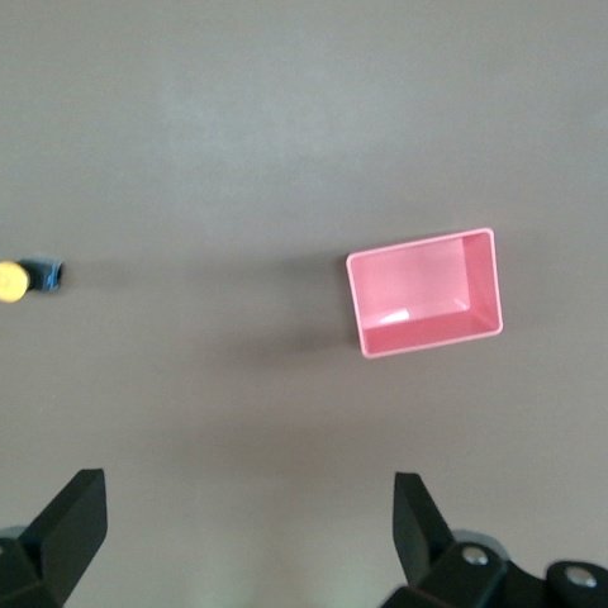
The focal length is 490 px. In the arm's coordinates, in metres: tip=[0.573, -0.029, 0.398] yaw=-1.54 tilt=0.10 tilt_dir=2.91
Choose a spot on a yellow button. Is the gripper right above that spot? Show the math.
Yellow button: pixel (9, 279)
Where the gripper would land: (282, 284)
Error right in the image ≈ -0.269 m
Error up in the image ≈ 0.020 m
Image right, in the arm's axes = (cos(yaw), sin(yaw)) = (cos(-1.54), sin(-1.54)) = (0.031, -1.000)
Image up, in the arm's axes = (-sin(yaw), cos(yaw)) = (1.000, 0.031)
Move = error right × image right + error up × image up = -0.269 × (0.031, -1.000) + 0.020 × (1.000, 0.031) = (0.012, 0.270) m
New position = tip + move = (0.573, -0.029) + (0.012, 0.270) = (0.585, 0.241) m
Length of the move = √(0.012² + 0.270²) = 0.270 m
Lined up (within 0.02 m)? 0.270 ≥ 0.02, so no
